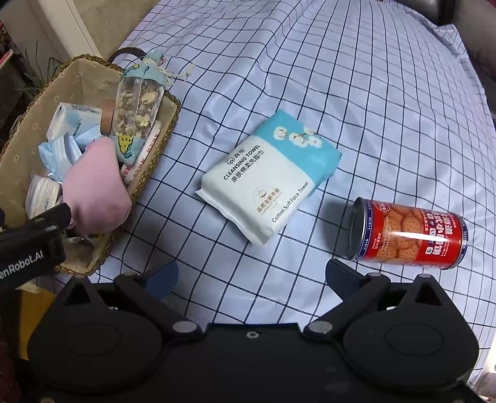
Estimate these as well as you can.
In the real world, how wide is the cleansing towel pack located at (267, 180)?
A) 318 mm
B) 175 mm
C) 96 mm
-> C
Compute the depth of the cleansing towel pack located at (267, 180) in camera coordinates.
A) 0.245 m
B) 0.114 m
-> A
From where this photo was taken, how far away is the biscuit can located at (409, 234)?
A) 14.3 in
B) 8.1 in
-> B
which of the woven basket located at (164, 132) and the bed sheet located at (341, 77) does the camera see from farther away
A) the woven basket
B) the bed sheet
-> B
